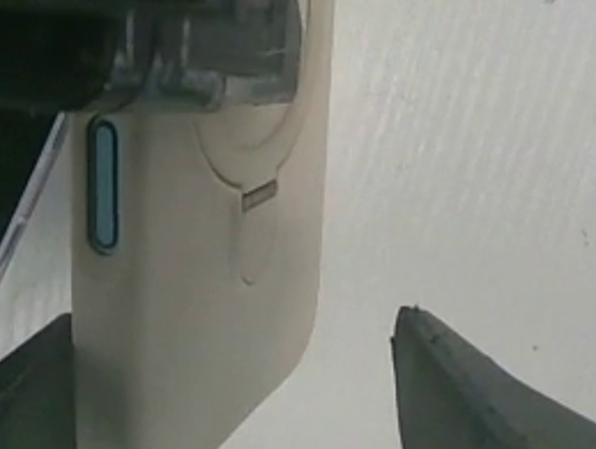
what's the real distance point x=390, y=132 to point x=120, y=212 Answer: 0.115 m
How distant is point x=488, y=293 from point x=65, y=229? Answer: 0.118 m
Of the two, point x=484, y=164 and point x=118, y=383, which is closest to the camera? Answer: point x=118, y=383
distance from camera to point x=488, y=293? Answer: 0.251 m
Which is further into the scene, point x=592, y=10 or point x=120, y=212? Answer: point x=592, y=10
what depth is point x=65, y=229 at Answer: 0.201 m
